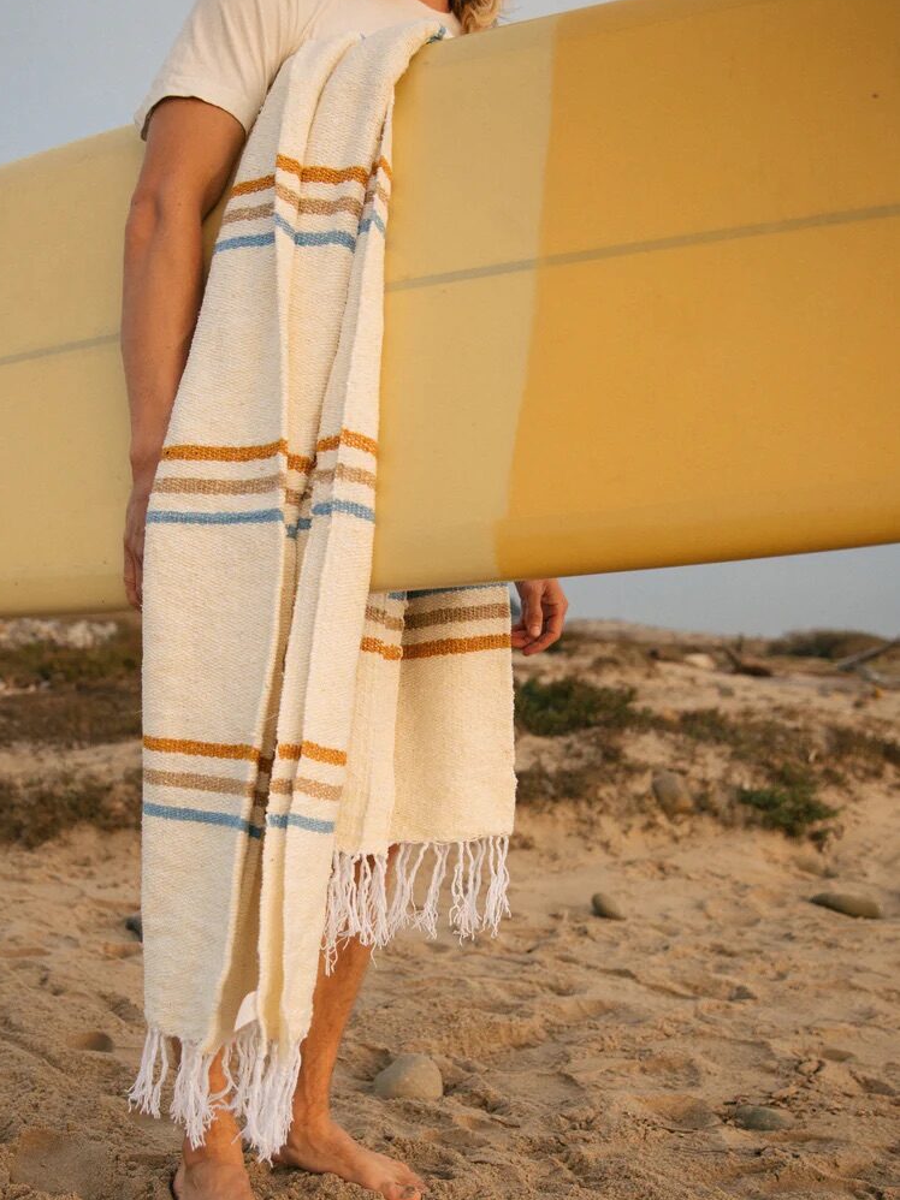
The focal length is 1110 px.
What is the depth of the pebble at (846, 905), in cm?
421.1
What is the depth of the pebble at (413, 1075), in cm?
257.4
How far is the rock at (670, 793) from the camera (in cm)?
519.5
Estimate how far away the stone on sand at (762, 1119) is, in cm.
243.4
